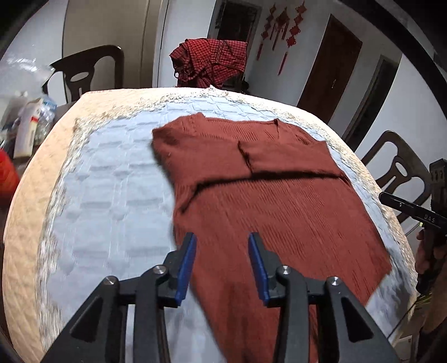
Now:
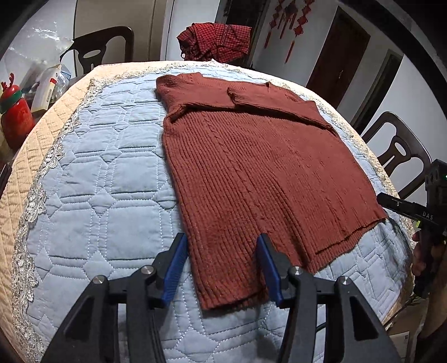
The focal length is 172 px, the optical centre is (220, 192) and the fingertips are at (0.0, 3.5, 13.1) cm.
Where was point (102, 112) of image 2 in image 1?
[92, 184]
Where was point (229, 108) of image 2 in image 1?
[245, 177]
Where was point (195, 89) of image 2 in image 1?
[201, 148]
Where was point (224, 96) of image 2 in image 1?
[235, 155]
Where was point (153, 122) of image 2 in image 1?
[158, 207]
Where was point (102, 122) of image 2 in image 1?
[94, 201]
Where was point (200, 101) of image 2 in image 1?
[211, 172]
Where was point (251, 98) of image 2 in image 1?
[266, 157]
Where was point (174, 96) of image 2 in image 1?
[178, 166]
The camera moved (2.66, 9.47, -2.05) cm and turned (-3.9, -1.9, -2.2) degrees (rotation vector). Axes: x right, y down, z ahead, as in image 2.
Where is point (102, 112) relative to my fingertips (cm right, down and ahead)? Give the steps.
Match in image 1: (92, 184)
Lens distortion: too large to triangulate
Depth by eye ≈ 20.1 cm
Right of the camera ≈ -18.4 cm
Down from the camera ≈ -12.4 cm
From the fingertips = (right, down, depth) − fingertips = (-18.4, -12.4, 20.1) − (0.0, 3.5, 13.1) = (-18.4, -15.9, 7.0) cm
Would the fingertips close on that exact spot? no
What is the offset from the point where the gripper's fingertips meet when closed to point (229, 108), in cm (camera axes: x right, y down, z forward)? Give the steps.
Match in image 1: (245, 177)
Lens distortion: too large to triangulate
Depth by eye ≈ 23.9 cm
Right of the camera ≈ 1.3 cm
Down from the camera ≈ -12.7 cm
From the fingertips = (right, down, depth) − fingertips = (1.3, -12.7, 23.9) − (0.0, 3.5, 13.1) = (1.3, -16.2, 10.8) cm
Would the fingertips close on that exact spot? no
